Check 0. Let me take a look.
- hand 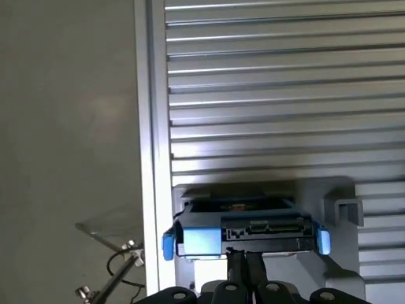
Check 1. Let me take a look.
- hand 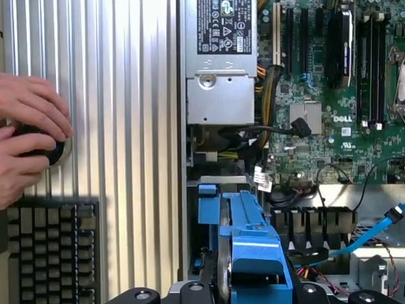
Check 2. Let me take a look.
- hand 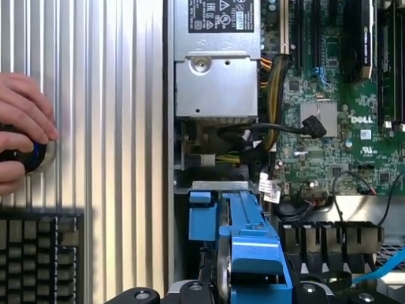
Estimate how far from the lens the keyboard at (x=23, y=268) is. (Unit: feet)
1.3 feet

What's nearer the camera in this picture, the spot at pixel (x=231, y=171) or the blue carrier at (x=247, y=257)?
The blue carrier at (x=247, y=257)

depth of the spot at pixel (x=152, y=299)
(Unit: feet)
0.3 feet

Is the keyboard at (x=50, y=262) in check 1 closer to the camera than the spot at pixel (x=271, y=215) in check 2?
Nope

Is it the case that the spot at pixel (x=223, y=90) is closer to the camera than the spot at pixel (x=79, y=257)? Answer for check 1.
Yep

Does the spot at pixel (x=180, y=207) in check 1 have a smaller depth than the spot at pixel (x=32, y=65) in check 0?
Yep

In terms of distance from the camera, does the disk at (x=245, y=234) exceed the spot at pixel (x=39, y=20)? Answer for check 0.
Nope

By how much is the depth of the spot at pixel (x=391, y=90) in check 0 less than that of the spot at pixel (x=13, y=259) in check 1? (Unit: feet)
0.3 feet

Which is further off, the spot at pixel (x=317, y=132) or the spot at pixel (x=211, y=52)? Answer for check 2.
The spot at pixel (x=317, y=132)

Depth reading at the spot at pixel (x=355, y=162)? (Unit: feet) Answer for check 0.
1.2 feet

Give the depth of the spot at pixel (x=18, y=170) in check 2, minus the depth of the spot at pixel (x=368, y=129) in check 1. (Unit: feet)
-0.2 feet

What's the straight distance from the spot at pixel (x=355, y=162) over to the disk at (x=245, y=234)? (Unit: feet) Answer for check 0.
0.7 feet

